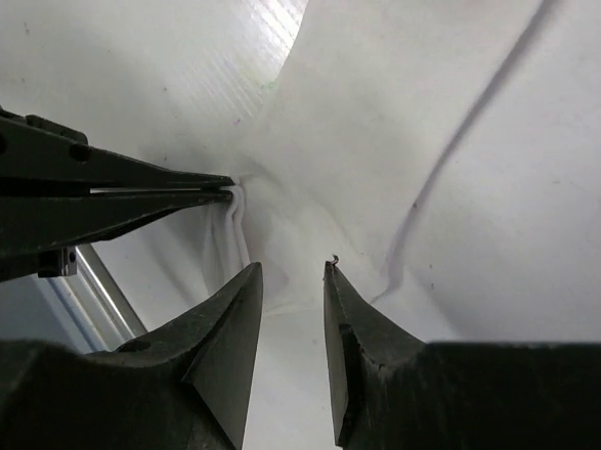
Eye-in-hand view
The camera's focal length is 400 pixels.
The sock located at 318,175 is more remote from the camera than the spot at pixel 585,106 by 6 centimeters.
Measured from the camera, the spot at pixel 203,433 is 7 centimeters away.
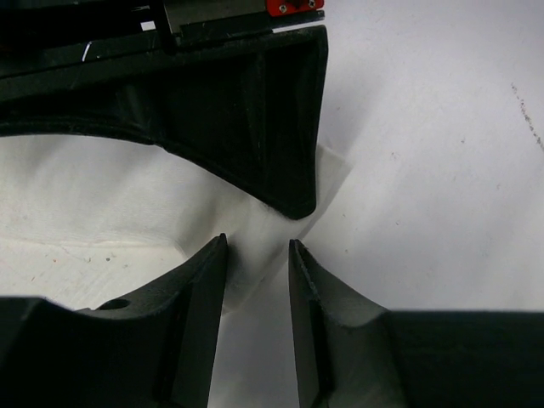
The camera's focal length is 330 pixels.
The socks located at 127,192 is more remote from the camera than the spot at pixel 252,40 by 8 centimeters.
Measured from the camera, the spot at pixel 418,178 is 18 centimeters away.
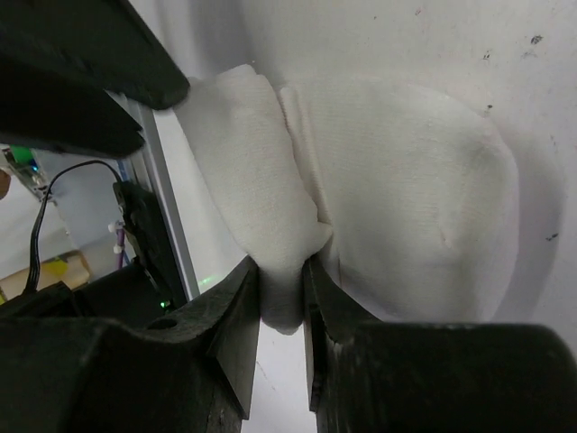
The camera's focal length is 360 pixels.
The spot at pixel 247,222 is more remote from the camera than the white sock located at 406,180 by 2 centimeters.
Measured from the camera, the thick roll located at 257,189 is 13 centimeters away.
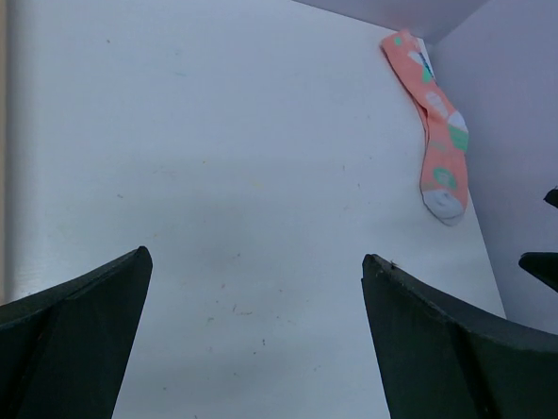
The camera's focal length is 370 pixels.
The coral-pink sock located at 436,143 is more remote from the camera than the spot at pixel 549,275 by 39 centimeters.
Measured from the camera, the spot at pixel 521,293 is 65 centimeters away.
